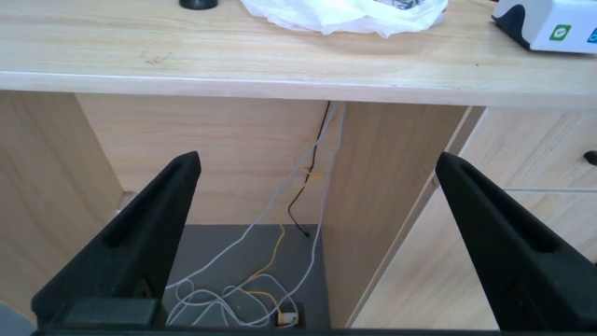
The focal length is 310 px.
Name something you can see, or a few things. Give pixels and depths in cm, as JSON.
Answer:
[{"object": "bag", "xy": [345, 14], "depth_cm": 34.3}]

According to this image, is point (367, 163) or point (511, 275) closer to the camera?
point (511, 275)

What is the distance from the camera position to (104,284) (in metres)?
0.071

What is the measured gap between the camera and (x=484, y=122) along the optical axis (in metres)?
0.359

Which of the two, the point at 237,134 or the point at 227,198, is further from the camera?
the point at 227,198

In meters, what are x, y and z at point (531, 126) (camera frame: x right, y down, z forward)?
(0.287, -0.060, 0.367)

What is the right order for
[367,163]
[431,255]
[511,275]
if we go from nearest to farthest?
1. [511,275]
2. [431,255]
3. [367,163]

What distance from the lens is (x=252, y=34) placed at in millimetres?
365

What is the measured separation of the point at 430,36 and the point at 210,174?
33.17 inches

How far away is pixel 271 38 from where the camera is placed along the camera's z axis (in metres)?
0.360

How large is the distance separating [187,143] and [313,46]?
70.1cm

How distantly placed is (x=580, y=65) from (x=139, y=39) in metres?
0.517

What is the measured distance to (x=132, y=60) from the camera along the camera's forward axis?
12.64 inches

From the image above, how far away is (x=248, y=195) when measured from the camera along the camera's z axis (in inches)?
45.24

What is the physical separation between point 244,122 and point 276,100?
12.2 cm

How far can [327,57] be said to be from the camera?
1.101 ft

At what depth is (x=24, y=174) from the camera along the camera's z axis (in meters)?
0.656

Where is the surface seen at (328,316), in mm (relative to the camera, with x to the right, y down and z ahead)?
(118, 503, 1087)
